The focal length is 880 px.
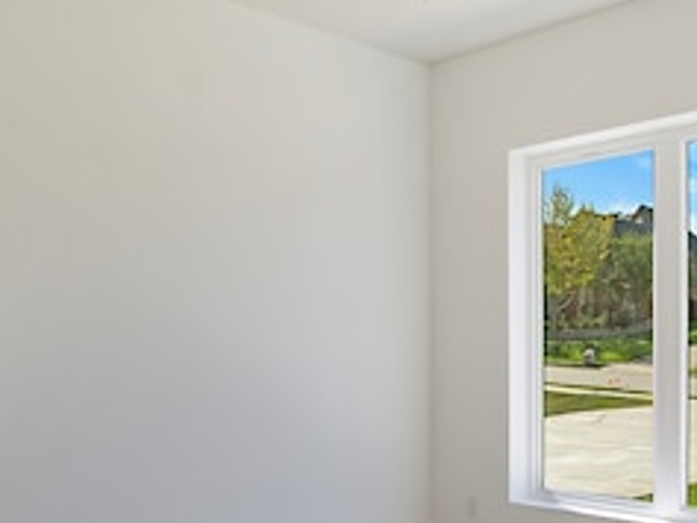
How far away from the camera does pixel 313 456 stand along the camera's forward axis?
4547mm

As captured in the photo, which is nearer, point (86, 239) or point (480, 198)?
point (86, 239)

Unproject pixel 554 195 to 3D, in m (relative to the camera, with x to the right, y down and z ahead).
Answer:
(1.16, -0.36, 4.84)

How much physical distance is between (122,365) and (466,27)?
2437mm

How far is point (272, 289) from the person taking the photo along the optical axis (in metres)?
4.50

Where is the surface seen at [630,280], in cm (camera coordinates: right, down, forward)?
(147, 10, 440)

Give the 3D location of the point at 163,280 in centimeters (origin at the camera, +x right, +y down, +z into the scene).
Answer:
(-82, 10, 413)

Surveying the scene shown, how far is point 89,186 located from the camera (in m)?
3.95

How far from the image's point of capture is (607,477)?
439cm

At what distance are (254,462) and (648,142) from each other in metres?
2.54

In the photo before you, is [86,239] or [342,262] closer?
[86,239]

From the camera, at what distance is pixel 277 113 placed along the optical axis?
4622 millimetres

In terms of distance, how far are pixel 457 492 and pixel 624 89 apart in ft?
7.84

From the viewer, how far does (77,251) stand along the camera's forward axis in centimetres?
389

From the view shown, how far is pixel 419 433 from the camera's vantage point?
16.6 ft

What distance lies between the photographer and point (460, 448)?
4927 millimetres

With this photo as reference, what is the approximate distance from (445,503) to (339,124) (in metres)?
2.23

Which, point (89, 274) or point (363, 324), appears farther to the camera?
point (363, 324)

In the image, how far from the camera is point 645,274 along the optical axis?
4325 mm

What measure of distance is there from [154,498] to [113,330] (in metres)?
0.77

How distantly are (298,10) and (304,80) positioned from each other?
0.36 m
